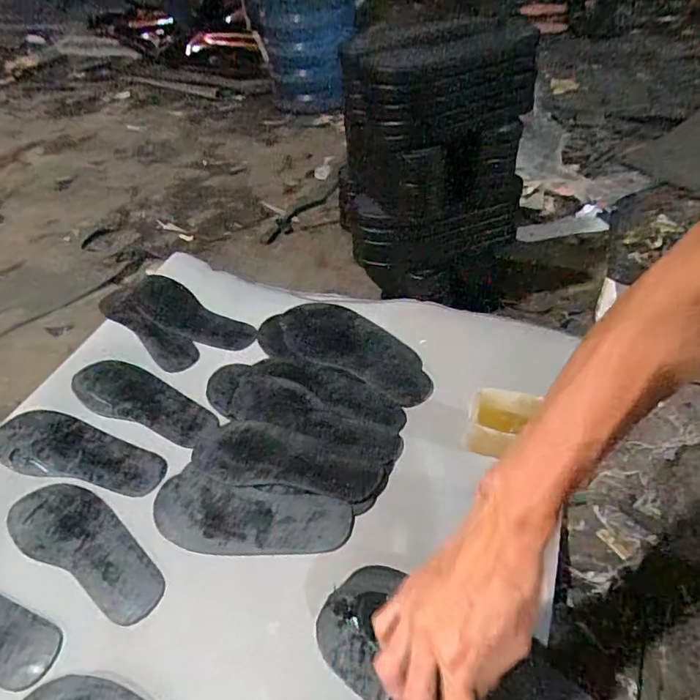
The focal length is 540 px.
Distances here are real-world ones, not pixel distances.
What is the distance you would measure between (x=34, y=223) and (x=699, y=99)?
1494 millimetres

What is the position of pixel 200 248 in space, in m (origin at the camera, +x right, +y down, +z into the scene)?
(-0.298, -0.202, 1.067)

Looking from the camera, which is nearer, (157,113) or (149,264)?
(149,264)

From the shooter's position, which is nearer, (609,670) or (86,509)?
(609,670)

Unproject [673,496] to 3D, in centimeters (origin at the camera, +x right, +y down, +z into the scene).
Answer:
(36.4, 16.5, 60.5)

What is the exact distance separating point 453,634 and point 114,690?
34.9cm

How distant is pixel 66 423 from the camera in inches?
28.25

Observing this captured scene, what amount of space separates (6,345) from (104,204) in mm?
367

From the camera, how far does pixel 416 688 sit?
35.7 cm

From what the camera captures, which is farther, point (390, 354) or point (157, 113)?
point (157, 113)

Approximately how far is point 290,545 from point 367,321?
36.8 cm

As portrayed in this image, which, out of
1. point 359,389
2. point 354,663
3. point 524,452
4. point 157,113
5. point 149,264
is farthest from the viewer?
point 157,113

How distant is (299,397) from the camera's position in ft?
2.403

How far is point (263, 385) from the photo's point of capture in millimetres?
747

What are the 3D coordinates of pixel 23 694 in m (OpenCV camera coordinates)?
(-0.308, 0.324, 0.505)

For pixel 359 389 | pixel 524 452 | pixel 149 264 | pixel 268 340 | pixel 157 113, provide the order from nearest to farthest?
pixel 524 452, pixel 359 389, pixel 268 340, pixel 149 264, pixel 157 113

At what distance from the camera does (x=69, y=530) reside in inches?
24.50

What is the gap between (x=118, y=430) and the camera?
0.719 m

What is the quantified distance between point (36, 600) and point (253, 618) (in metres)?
0.241

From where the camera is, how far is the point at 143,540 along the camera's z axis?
1.996 feet

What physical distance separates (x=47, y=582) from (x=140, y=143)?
3.724 ft

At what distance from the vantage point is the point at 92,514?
2.086 ft

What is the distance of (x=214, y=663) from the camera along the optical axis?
0.504m
